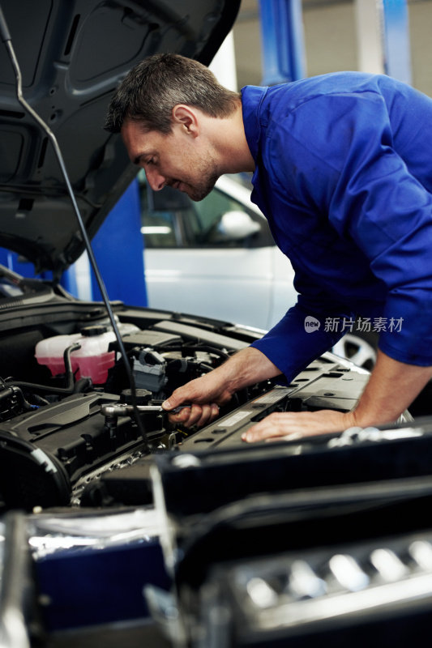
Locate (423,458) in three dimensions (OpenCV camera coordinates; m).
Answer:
(0.26, 0.17, 0.78)

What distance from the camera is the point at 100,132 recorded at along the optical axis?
2068 millimetres

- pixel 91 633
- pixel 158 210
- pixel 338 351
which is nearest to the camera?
pixel 91 633

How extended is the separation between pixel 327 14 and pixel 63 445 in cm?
949

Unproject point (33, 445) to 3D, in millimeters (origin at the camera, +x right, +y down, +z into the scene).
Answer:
(-348, 231, 1198)

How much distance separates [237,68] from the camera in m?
9.96

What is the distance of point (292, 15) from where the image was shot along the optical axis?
3.72 m

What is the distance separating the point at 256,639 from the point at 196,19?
184cm

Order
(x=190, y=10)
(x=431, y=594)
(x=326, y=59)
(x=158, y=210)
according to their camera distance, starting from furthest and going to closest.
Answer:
1. (x=326, y=59)
2. (x=158, y=210)
3. (x=190, y=10)
4. (x=431, y=594)

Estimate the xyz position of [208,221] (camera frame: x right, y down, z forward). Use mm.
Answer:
(-47, -667, 4090)

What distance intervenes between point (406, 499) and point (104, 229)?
331 cm

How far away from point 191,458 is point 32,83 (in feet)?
4.82

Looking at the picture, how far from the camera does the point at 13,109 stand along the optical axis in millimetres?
1834

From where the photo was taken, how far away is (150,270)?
4.34 meters

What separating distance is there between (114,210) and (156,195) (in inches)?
29.1

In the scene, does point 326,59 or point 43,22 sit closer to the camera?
point 43,22

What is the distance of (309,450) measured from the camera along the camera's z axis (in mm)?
753

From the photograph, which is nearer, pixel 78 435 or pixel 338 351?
pixel 78 435

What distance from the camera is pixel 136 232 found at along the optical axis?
3.79m

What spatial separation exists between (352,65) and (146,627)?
397 inches

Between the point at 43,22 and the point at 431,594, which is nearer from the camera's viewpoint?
the point at 431,594

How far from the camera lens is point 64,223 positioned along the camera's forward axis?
2262 millimetres

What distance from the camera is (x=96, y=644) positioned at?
0.69 metres
